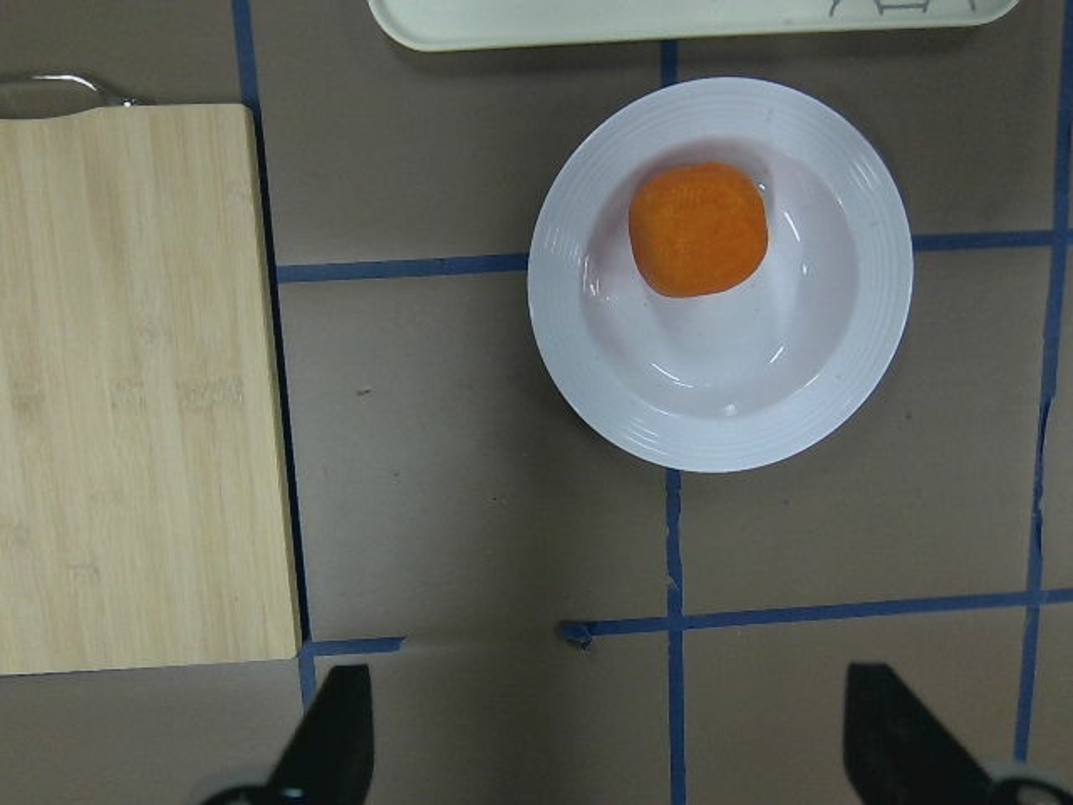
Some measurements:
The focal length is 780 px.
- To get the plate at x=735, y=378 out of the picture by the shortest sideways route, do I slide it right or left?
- right
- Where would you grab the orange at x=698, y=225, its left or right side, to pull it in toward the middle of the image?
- left
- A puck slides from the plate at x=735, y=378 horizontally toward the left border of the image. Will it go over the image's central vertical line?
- yes
